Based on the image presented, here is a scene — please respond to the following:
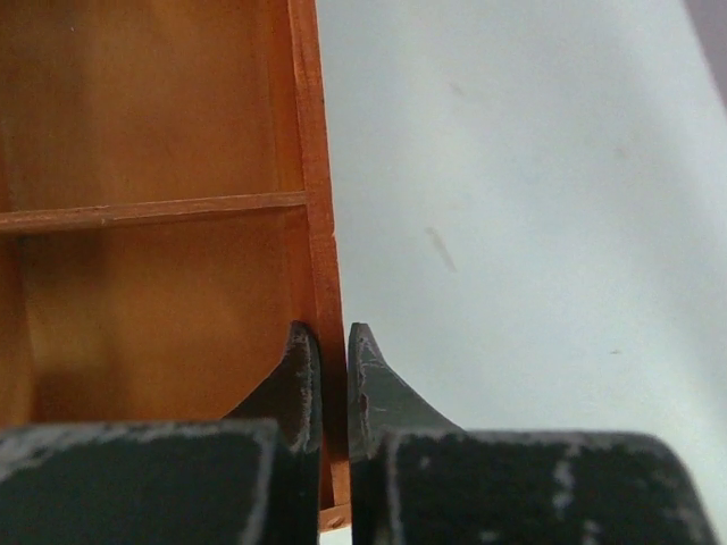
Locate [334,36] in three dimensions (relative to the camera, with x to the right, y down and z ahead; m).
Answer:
(-0.014, -0.109, 0.225)

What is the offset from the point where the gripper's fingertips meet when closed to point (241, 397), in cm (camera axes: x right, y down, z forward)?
(-3.2, 2.2, 0.7)

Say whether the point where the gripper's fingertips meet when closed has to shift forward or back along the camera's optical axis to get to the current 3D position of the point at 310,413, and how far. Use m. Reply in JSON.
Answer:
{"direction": "back", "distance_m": 0.068}

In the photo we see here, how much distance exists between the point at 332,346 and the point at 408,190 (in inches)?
5.43

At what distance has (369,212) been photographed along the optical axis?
229 millimetres

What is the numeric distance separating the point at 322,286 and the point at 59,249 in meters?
0.08

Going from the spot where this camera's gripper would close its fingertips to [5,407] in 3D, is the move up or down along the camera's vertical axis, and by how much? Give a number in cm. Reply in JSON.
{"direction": "down", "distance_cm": 1.8}

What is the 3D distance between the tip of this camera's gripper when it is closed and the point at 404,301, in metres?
0.09

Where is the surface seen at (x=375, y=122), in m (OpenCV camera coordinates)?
(0.005, -0.071, 0.232)

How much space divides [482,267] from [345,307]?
0.08 m

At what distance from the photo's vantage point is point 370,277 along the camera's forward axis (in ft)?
0.75

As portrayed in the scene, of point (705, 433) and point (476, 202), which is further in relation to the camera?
point (705, 433)

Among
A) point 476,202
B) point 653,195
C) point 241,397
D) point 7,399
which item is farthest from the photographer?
point 653,195

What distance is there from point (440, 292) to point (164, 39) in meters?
0.16

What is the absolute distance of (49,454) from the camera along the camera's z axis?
3.2 centimetres

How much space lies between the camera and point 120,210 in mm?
116

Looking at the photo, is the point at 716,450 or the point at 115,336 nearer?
the point at 115,336

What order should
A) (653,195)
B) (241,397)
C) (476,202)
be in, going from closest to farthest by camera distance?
(241,397), (476,202), (653,195)

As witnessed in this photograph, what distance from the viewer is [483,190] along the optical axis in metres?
0.25

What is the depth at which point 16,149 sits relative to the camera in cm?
13.9

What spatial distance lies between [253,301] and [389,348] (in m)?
0.09

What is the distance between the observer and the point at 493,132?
0.26m

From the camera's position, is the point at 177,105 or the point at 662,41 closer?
the point at 177,105

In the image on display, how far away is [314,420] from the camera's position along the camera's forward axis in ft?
0.25

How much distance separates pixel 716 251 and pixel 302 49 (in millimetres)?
324

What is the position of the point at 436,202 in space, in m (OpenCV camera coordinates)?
(0.036, -0.035, 0.243)

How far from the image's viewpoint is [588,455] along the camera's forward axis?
3.3cm
